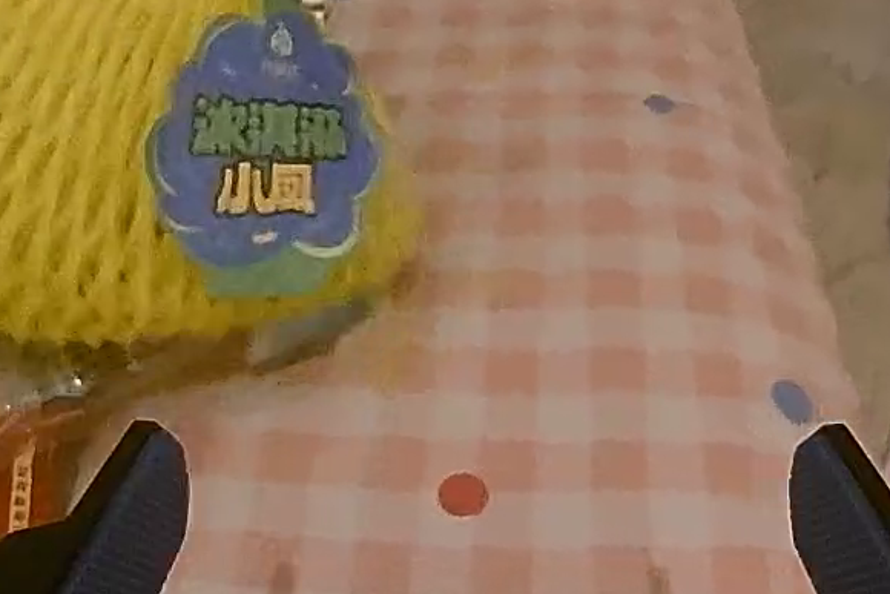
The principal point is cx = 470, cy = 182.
Q: Using a camera-centered coordinate system with x right, y down, z forward, where is the blue label, in mm?
A: -53, -10, 222
